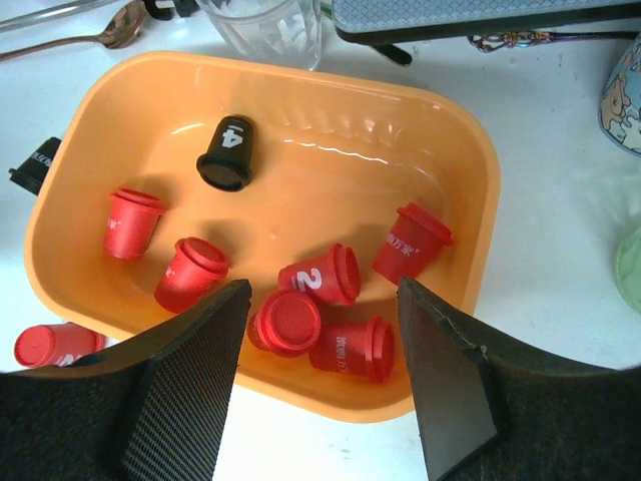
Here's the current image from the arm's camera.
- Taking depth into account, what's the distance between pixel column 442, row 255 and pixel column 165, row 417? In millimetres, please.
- Roughly 191 millimeters in a straight line.
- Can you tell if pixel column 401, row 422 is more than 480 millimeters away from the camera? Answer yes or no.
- no
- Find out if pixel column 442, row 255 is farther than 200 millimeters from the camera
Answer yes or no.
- yes
